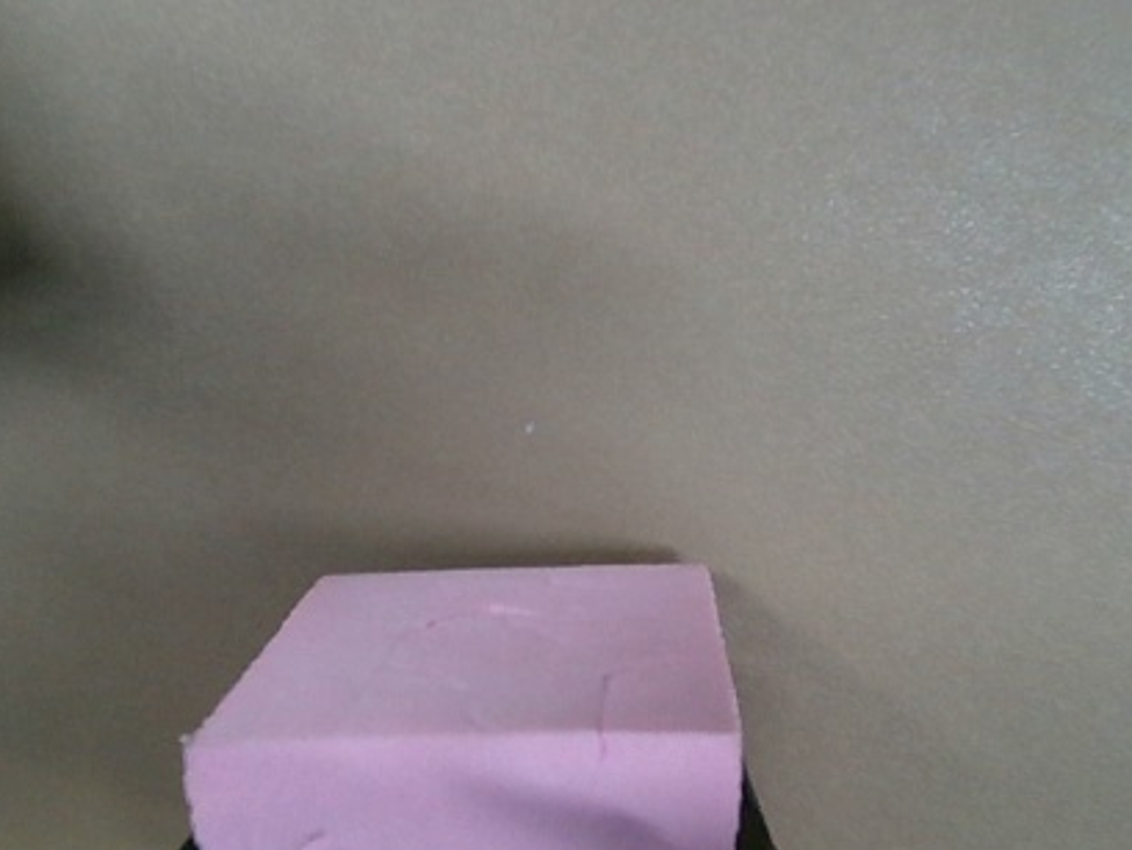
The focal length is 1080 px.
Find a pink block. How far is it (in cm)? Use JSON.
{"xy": [463, 784], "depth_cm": 11.6}
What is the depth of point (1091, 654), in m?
0.179
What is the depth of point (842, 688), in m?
0.182
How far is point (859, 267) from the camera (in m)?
0.173
